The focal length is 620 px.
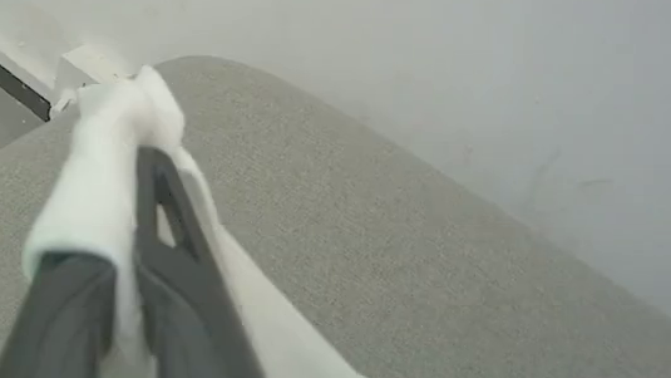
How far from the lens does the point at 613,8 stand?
519 millimetres

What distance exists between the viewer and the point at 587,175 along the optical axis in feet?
1.97

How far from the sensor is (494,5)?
0.55 meters

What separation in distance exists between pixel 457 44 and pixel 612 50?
0.372 feet

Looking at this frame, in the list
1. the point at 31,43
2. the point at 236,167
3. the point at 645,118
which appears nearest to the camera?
the point at 236,167

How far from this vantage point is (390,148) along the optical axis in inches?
20.48

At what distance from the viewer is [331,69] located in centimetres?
64.2

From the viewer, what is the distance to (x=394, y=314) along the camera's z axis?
0.37 meters

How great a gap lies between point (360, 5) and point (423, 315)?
321 mm

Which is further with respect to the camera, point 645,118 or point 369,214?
point 645,118

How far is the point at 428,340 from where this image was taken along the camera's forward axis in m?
0.36

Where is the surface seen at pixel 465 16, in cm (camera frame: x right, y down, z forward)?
(11.0, -14.8, 56.3)

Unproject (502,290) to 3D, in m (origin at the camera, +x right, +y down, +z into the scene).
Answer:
(0.096, 0.059, 0.433)

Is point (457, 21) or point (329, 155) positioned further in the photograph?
point (457, 21)

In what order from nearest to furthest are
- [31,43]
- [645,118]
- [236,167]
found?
[236,167], [645,118], [31,43]

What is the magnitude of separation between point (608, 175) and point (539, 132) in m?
0.06

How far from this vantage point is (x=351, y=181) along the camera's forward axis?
0.45 meters

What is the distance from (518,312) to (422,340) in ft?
0.27

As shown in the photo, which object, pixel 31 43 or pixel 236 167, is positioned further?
pixel 31 43

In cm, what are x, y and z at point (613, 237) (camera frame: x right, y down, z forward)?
(22.8, 3.6, 62.2)

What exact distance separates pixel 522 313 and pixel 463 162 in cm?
23.7

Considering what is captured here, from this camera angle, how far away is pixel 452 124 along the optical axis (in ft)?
2.05

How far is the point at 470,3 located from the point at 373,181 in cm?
19.8
